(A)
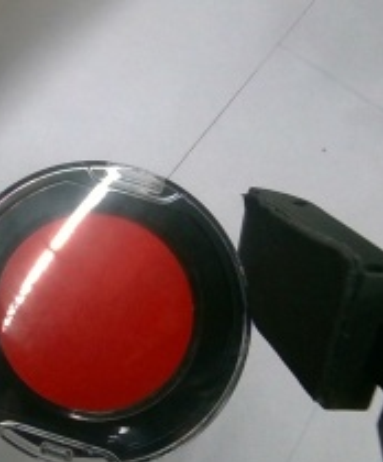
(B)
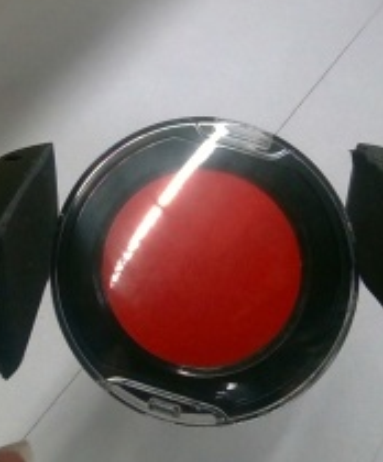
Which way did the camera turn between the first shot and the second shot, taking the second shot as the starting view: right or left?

Right.

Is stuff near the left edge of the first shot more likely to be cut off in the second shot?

No.

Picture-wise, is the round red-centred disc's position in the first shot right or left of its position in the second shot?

Left.

